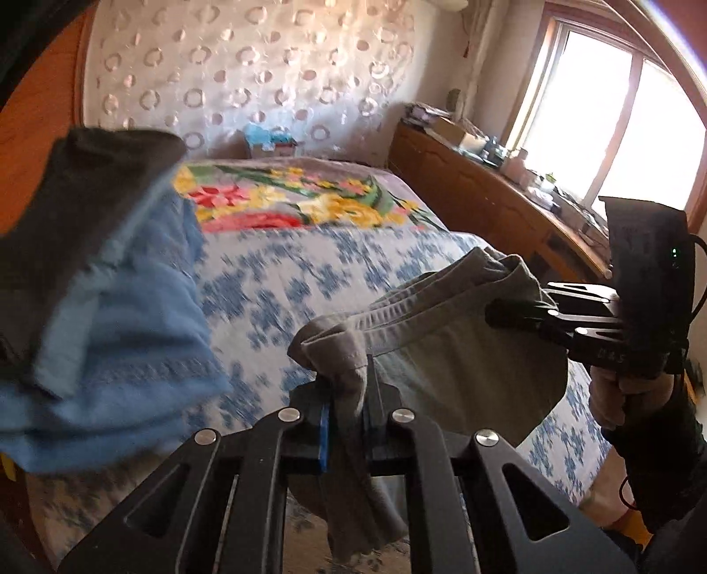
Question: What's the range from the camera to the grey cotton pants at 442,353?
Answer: 15.8 cm

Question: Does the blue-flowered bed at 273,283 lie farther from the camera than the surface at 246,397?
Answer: Yes

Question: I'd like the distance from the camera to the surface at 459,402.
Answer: 14.5 cm

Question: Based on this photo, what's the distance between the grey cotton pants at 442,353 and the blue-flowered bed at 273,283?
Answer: 18.9 cm

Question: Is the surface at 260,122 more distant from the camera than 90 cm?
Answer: Yes

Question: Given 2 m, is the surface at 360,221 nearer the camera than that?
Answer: Yes

